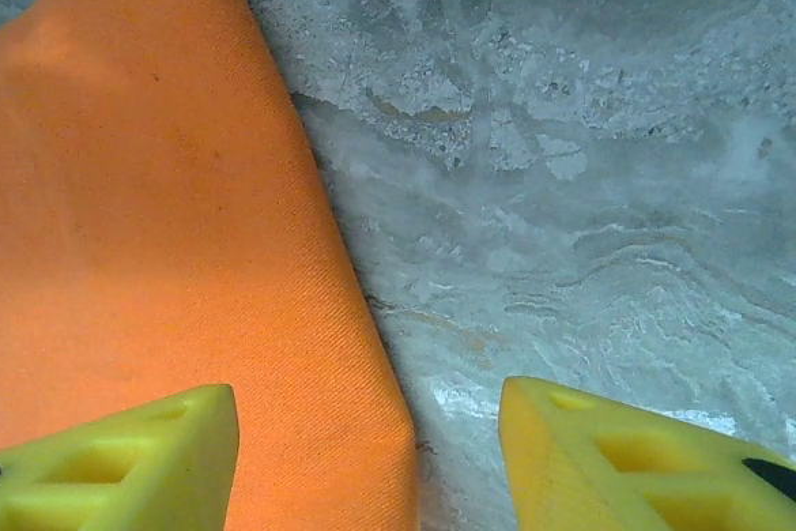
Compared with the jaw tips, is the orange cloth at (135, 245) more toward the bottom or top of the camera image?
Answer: top
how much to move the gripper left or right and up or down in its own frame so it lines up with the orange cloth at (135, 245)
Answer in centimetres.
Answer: 10.0 to the left, 4.3 down
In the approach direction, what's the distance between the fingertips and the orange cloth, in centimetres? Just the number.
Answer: 13.3
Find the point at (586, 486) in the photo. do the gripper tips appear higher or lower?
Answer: higher
